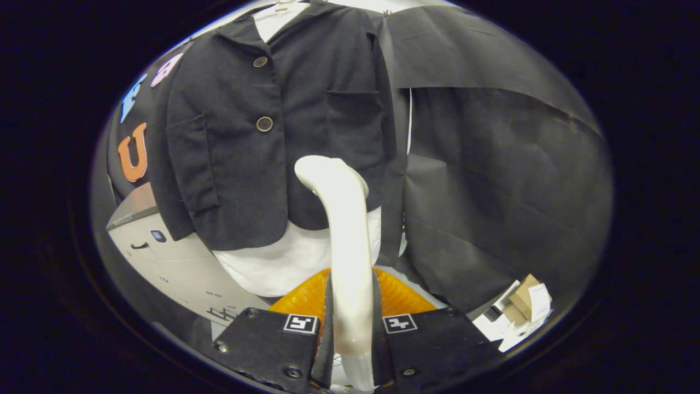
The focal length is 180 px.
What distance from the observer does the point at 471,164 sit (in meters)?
0.599

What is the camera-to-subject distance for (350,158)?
25.9 centimetres

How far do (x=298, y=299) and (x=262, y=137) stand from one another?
0.696 feet

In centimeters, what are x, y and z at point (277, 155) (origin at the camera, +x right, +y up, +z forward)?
(-10.2, 6.7, 21.1)

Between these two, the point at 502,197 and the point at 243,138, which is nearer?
the point at 243,138

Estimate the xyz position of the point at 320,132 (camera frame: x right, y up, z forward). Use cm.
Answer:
(-4.8, 10.8, 22.8)

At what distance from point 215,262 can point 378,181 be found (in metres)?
0.438

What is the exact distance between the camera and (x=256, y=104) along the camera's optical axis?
0.170 meters

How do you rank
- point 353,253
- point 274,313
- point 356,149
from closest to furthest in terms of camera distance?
point 274,313 → point 353,253 → point 356,149

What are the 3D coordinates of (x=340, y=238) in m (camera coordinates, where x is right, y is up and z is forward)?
(-0.011, -0.034, 0.127)

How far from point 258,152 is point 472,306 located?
131.9 cm

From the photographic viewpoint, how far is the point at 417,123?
2.521 feet

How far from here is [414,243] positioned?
102.4cm

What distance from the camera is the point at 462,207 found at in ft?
2.340

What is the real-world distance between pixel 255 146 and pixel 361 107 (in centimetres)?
16.3

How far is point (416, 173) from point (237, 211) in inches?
33.23

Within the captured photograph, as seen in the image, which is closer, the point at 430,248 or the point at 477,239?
the point at 477,239

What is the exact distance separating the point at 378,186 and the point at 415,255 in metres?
0.924

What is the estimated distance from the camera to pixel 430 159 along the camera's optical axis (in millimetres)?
794

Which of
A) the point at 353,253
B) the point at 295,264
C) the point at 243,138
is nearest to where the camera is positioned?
the point at 353,253

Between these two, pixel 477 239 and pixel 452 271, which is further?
pixel 452 271

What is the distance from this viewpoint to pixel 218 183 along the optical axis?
0.188 metres

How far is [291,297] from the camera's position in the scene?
89 mm
